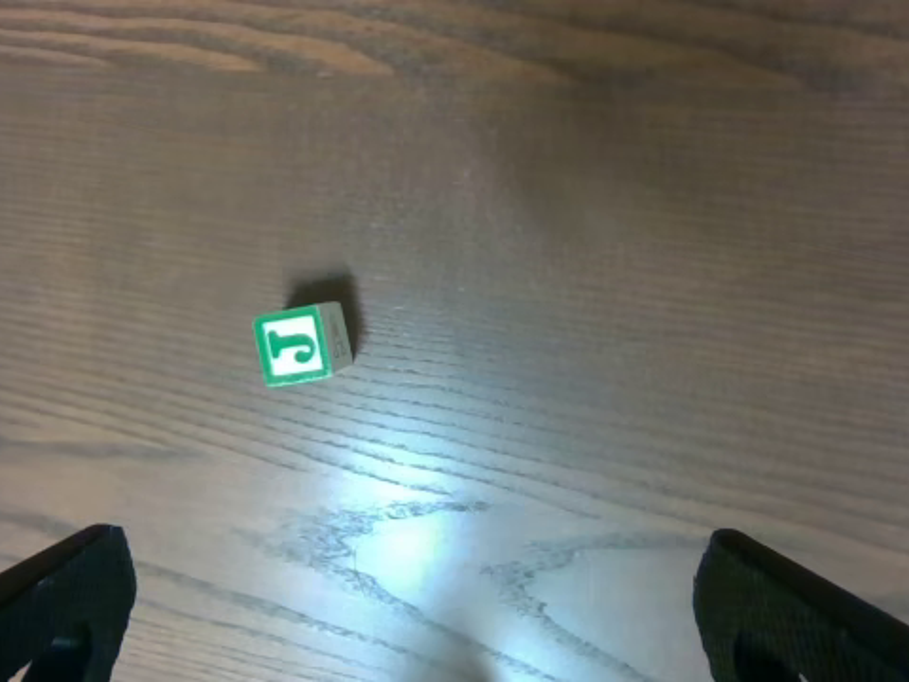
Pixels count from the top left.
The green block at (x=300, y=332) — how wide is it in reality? 3.8 centimetres
